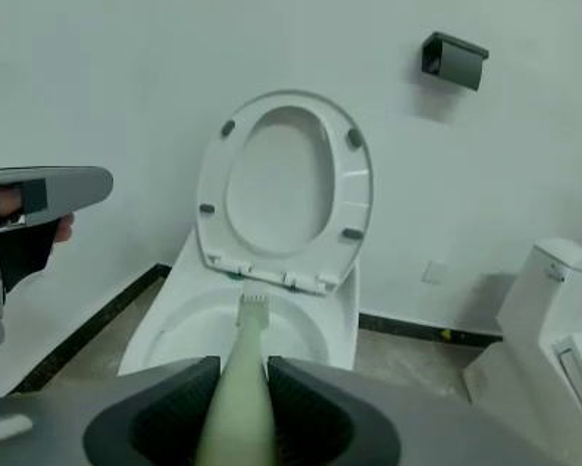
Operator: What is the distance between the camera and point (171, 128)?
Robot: 743 mm.
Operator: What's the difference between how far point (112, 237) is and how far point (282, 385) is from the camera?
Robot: 609 mm.
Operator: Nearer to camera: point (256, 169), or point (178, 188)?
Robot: Point (256, 169).
